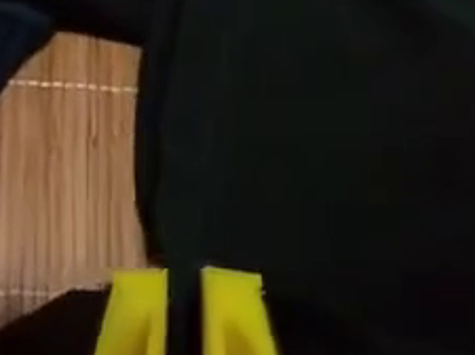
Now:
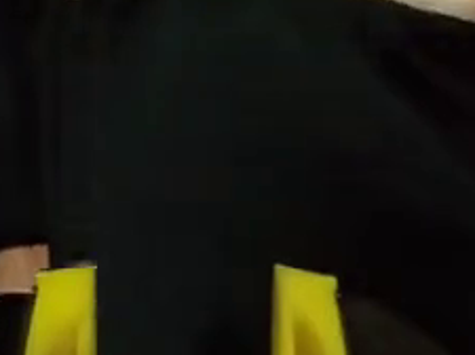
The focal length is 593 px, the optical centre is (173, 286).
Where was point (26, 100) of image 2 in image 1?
out of view
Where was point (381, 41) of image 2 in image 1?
out of view
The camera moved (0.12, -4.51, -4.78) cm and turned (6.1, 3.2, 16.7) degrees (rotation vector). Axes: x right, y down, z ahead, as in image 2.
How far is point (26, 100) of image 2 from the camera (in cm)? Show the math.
Same point in image 1: out of view, so can't triangulate
Depth by eye ≈ 28.5 cm
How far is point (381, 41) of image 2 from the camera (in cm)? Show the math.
Same point in image 1: out of view, so can't triangulate
Depth by eye ≈ 34.8 cm
